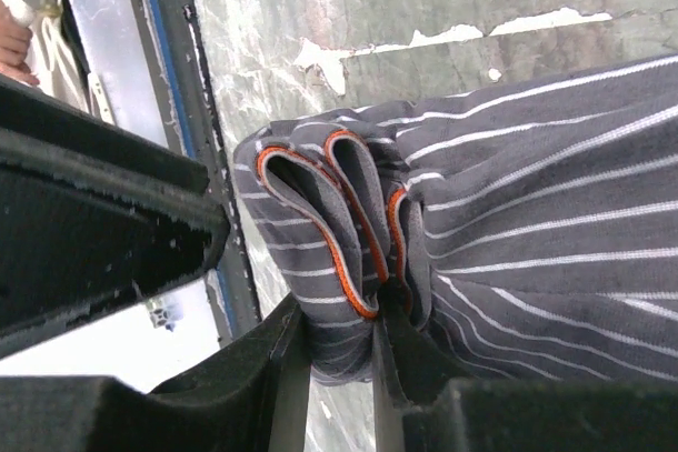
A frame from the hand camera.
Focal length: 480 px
Give the horizontal offset in the image from the fingertips to the thin grey pinstriped cloth underwear. [cm] Just the number. Positive means right.
Answer:
4.3
